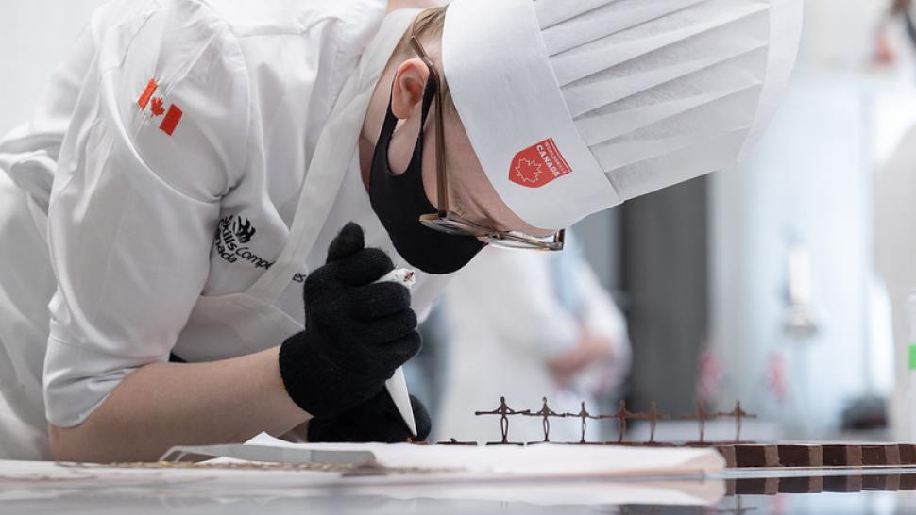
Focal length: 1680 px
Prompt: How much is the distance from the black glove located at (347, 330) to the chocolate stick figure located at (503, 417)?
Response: 0.13 meters

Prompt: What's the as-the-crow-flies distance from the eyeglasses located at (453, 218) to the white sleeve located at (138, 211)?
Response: 0.23 meters

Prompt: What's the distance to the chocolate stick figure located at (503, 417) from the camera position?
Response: 1.17 meters

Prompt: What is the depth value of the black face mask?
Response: 1.24 meters

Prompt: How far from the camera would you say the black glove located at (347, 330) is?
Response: 1.13 meters

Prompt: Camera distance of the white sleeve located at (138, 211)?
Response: 1.16 meters

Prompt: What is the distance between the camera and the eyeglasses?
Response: 1.22 meters

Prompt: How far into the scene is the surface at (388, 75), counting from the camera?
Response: 1.25 meters

